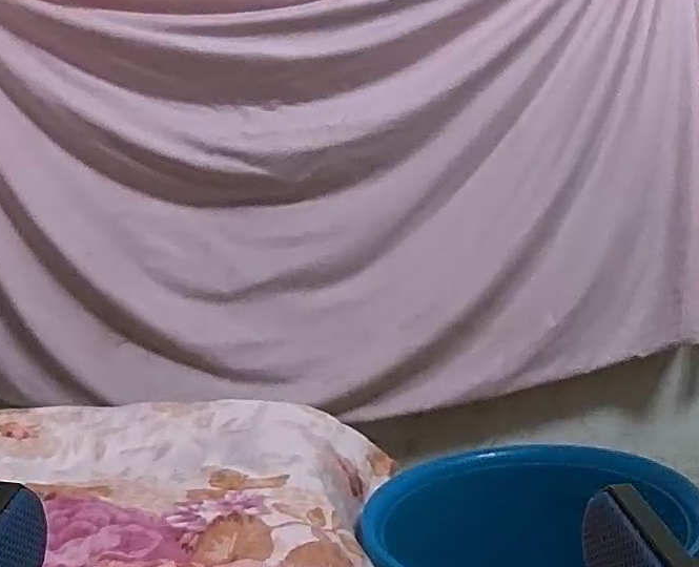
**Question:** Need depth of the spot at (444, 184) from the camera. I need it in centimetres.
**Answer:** Somewhere near 125.3 centimetres.

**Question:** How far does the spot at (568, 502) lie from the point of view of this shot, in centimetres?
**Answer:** It's 52.9 centimetres away.

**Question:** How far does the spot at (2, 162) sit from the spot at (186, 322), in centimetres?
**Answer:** I get 52.9 centimetres.

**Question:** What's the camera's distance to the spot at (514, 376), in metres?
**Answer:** Maybe 1.253 metres.

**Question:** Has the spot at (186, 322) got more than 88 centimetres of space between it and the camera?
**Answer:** yes

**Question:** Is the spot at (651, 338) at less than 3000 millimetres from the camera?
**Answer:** yes

